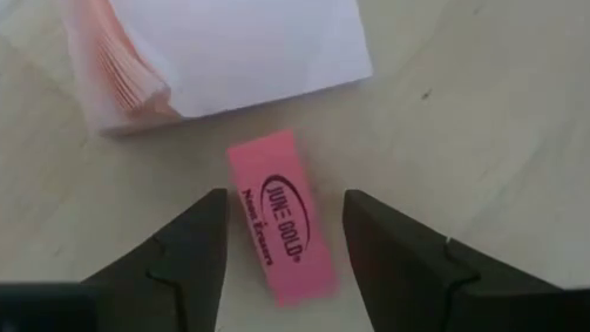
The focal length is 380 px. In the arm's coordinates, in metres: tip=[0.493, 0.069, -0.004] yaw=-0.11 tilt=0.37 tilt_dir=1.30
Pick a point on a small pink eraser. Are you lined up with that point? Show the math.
Small pink eraser: at (265, 163)
Going straight down, the gripper lands at: (282, 214)
Gap right in the image ≈ -0.006 m
Gap up in the image ≈ 0.015 m
Image right, in the arm's axes = (cos(yaw), sin(yaw)) = (cos(-0.11), sin(-0.11)) = (0.994, -0.110)
Image up, in the arm's axes = (-sin(yaw), cos(yaw)) = (0.110, 0.994)
Move = gap right · image right + gap up · image up = -0.006 · (0.994, -0.110) + 0.015 · (0.110, 0.994) = (-0.004, 0.016) m
New position = tip + move = (0.493, 0.069) + (-0.004, 0.016) = (0.489, 0.085) m
Distance to move = √((-0.004)² + 0.016²) = 0.016 m
Lined up (within 0.02 m)? 0.016 < 0.02, so yes
